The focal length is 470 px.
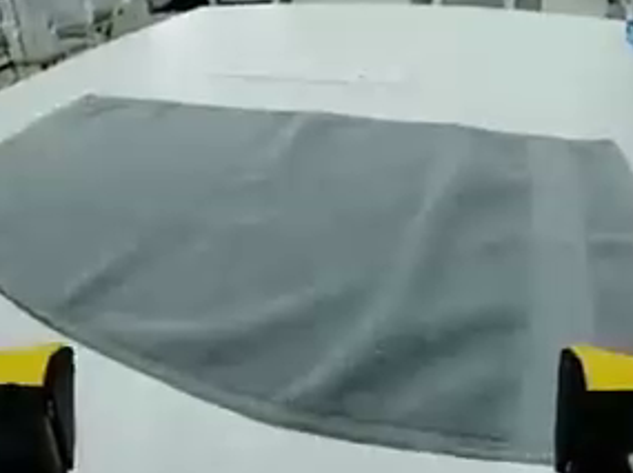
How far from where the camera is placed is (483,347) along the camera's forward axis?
241 millimetres

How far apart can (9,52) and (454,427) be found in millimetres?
3664

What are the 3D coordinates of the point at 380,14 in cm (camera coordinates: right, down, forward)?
(14.6, -48.1, 94.4)

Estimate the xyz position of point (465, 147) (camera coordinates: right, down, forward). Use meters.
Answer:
(0.140, -0.080, 0.420)

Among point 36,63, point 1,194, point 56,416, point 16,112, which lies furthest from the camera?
point 36,63

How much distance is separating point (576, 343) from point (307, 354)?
14.9 centimetres

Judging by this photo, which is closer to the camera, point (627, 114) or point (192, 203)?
point (192, 203)

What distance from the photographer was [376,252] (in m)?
0.314

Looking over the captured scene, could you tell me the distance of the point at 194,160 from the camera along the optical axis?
44.0cm

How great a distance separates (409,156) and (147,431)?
315 mm

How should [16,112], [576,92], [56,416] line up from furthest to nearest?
[16,112], [576,92], [56,416]

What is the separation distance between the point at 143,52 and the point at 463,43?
61.7cm

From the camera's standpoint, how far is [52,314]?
27.6 cm

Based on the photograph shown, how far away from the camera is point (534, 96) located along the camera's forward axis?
1.678 feet

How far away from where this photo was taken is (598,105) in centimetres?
48.2

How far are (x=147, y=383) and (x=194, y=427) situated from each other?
0.131ft

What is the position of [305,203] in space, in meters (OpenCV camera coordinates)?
(-0.009, -0.026, 0.369)

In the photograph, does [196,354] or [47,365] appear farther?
[196,354]

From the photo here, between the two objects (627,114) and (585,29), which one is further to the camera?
(585,29)

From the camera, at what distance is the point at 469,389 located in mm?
220

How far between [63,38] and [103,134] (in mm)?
3077

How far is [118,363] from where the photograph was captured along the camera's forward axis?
246mm

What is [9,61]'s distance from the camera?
267.6cm
